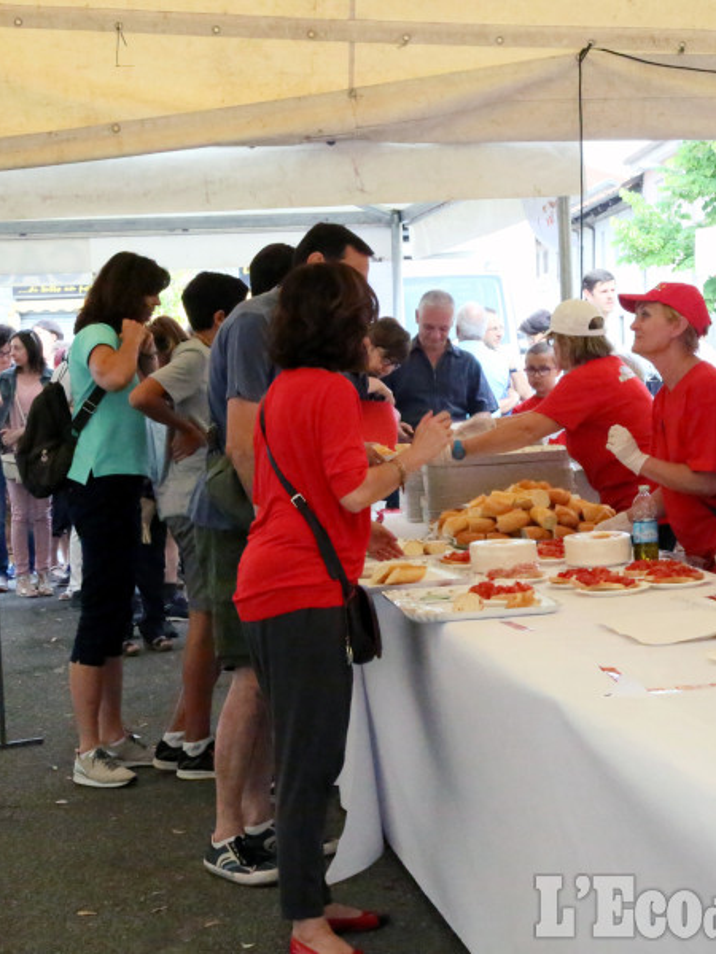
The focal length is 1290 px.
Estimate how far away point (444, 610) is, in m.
2.62
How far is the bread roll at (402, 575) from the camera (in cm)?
305.5
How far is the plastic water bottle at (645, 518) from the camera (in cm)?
323.6
